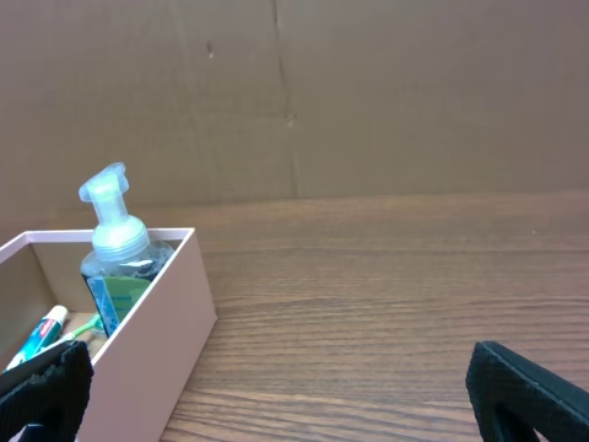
- The surface at (581, 98) is how far from the camera? Roughly is fine. Tell me briefly.
- Around 21in.
- Is the surface at (145, 48) farther from the camera than the surface at (250, 392), or is it the other way around? Answer in a sentence.
- The surface at (145, 48) sits farther back.
- Determine the distance from the surface at (335, 43) to the surface at (581, 98). Roughly is fine. Tell me briefly.
- 13in or so.
